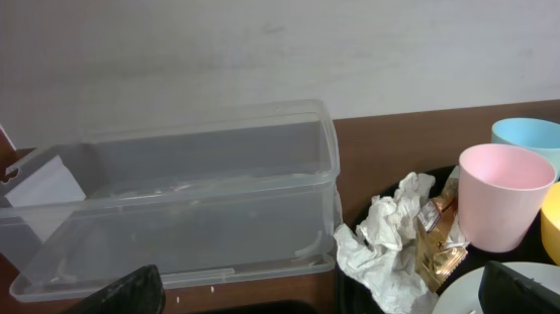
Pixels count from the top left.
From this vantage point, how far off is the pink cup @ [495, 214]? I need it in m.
approx. 0.285 metres
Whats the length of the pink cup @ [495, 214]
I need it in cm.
approx. 10.0 centimetres
